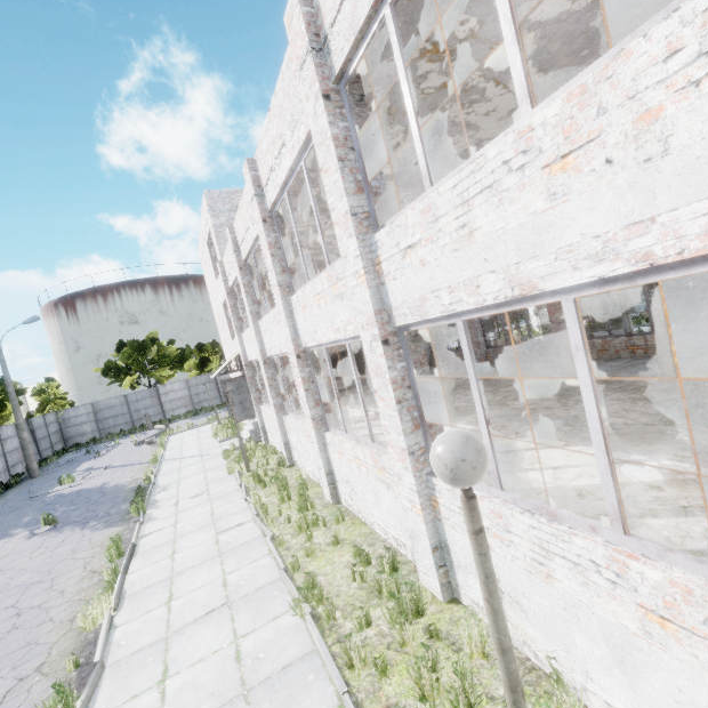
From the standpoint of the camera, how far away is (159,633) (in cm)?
628

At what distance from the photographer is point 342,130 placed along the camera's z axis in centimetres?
510

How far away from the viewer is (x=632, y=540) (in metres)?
2.96

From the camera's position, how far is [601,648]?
3340 millimetres

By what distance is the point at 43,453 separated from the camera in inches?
1189

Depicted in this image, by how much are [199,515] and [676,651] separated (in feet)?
36.4

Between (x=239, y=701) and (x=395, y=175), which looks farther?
(x=395, y=175)

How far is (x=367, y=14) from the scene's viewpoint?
4077 mm

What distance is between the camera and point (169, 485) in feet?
48.3

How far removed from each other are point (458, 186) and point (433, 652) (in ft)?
16.9

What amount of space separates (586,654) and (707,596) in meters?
1.63

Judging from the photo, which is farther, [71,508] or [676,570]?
[71,508]

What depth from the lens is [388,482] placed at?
6.57 metres

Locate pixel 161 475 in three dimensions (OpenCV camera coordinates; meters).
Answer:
(-8.68, 5.47, 16.63)

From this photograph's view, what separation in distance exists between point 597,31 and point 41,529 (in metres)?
20.2

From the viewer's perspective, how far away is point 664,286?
3004 cm

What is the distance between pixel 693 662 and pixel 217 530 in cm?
938

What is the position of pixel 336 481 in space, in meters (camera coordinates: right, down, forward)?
(-0.45, 3.25, 9.41)

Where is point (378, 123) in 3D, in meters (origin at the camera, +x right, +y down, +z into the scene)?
(0.47, -4.38, 6.89)

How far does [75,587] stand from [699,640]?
11.1m

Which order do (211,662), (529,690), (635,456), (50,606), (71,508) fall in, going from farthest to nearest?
(71,508), (50,606), (635,456), (211,662), (529,690)

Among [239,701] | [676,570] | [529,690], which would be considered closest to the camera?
[676,570]

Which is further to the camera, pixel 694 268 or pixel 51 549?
pixel 51 549
